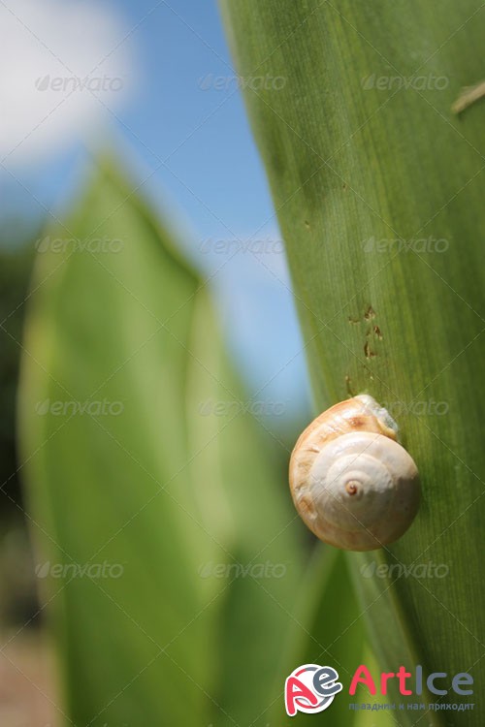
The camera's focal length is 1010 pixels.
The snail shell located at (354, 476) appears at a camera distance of 116 millimetres.
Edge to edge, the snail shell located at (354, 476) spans 14 millimetres.
